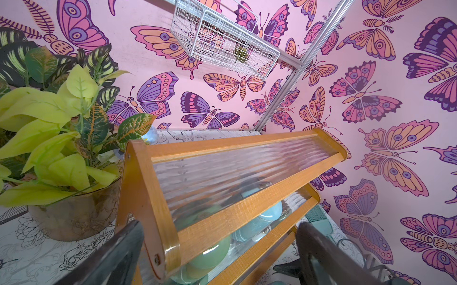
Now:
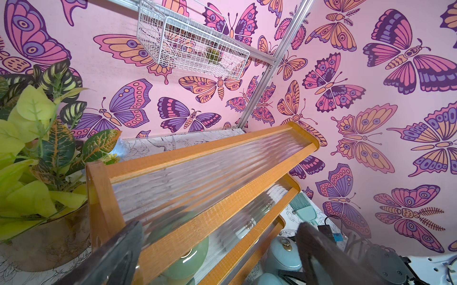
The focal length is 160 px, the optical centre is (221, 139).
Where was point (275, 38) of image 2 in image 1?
[305, 42]
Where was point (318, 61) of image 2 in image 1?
[349, 69]
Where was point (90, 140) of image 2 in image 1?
[125, 121]
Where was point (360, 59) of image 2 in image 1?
[398, 69]
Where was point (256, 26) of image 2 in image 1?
[286, 27]
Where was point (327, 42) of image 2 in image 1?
[362, 49]
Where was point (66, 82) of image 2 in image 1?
[105, 67]
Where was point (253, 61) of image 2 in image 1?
[278, 64]
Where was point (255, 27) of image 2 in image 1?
[286, 29]
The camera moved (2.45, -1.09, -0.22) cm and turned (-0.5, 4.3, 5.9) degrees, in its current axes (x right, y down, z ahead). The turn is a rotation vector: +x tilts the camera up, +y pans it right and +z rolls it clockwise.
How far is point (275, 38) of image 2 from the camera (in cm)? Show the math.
Match in image 1: (305, 42)
Lens distortion: small, but non-square pixels can throw off triangulation
Estimated depth ≈ 72.5 cm
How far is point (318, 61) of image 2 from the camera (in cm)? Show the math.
Match in image 1: (349, 69)
Lens distortion: small
With the camera's turn undone = (349, 69) rotated by (0.5, -4.3, -5.9) degrees = (324, 59)
Parallax in x = 324 - 318 = 6 px, too small to triangulate
Estimated depth ≈ 68.1 cm
